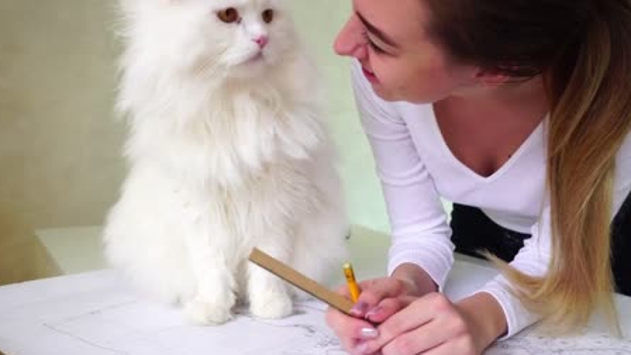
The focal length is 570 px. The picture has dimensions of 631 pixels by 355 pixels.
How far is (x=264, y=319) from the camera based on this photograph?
74cm

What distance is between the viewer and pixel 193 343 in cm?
66

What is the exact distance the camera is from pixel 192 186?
0.73 meters

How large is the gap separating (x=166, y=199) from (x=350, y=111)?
94 cm

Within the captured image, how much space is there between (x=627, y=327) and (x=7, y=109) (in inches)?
43.3

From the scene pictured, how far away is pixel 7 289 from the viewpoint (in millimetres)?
810

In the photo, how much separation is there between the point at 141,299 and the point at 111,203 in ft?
1.75

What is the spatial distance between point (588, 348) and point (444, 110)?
1.28ft

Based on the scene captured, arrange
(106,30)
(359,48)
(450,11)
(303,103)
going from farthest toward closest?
(106,30), (303,103), (359,48), (450,11)

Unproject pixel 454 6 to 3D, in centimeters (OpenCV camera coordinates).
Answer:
(13, -16, 53)

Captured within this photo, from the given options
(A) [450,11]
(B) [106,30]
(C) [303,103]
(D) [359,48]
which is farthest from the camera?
(B) [106,30]

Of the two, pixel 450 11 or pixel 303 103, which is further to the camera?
pixel 303 103

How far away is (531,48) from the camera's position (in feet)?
1.89

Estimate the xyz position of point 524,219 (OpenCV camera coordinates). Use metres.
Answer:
(0.34, 0.07, 0.91)

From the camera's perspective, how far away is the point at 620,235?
994 millimetres

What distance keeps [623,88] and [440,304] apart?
0.35 meters

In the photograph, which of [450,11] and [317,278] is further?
[317,278]

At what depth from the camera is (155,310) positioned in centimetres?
77

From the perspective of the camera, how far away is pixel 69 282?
86cm

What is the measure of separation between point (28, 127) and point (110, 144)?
168 mm

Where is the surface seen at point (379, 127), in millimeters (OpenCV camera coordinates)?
(100, -77, 878)

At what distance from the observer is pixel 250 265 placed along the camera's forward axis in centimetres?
77
